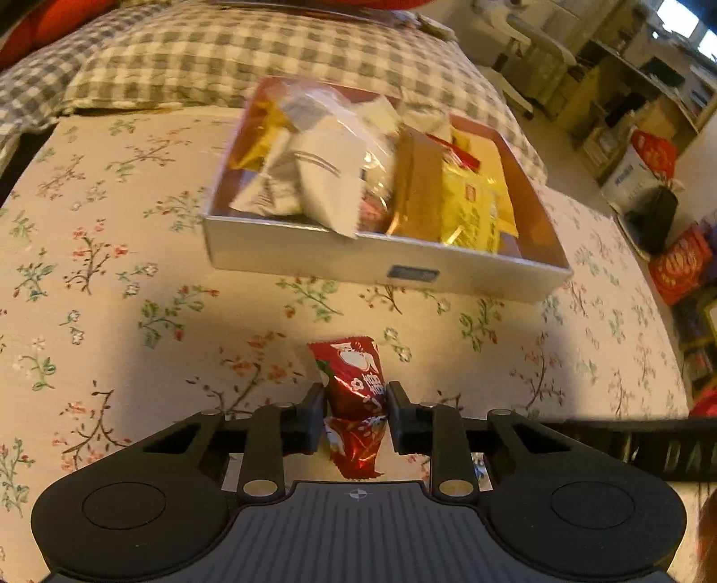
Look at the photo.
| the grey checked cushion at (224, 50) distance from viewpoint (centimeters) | 23.3 |
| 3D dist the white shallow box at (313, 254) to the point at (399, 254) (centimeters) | 5.0 |
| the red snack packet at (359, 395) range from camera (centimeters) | 13.8 |
